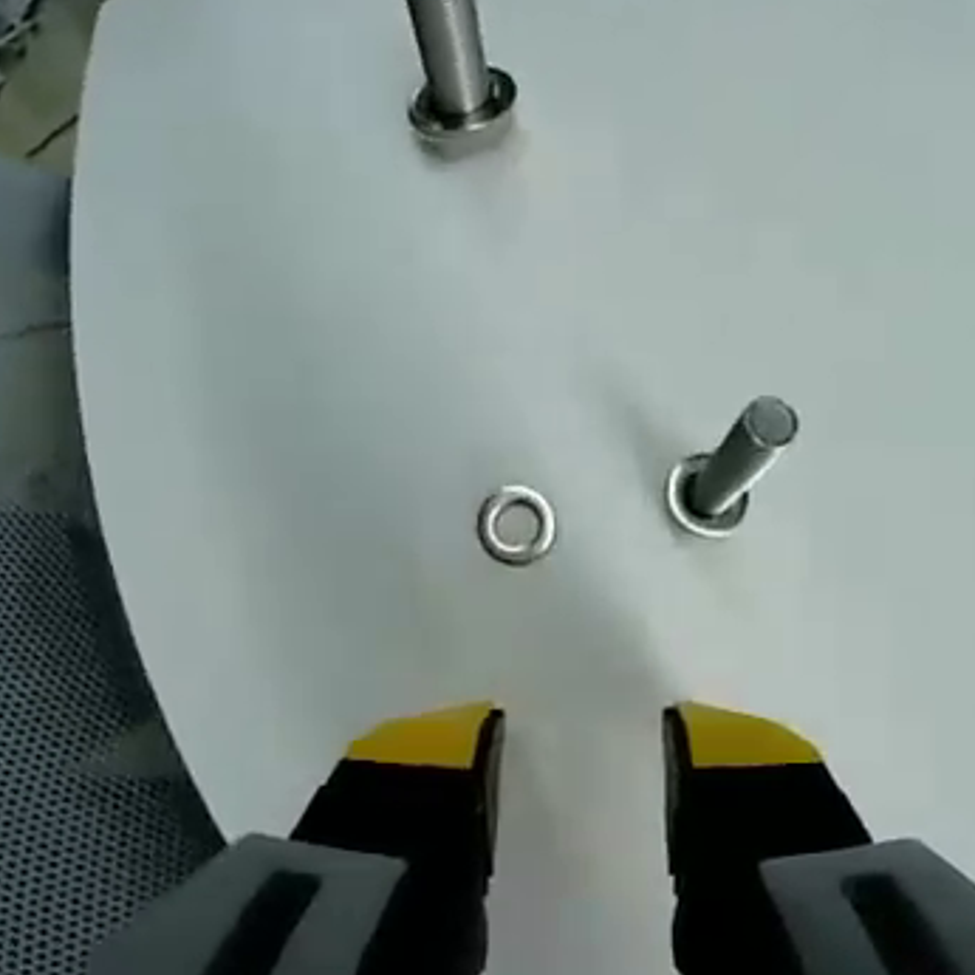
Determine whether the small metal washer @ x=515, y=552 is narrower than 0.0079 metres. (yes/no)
no

